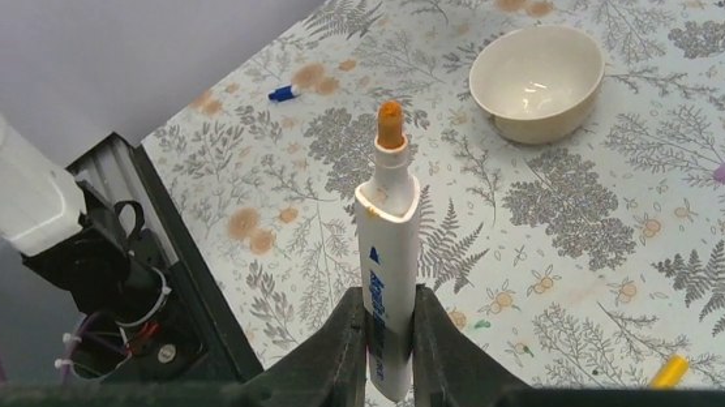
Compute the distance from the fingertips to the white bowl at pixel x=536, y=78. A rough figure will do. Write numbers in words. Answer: four hundred nine millimetres
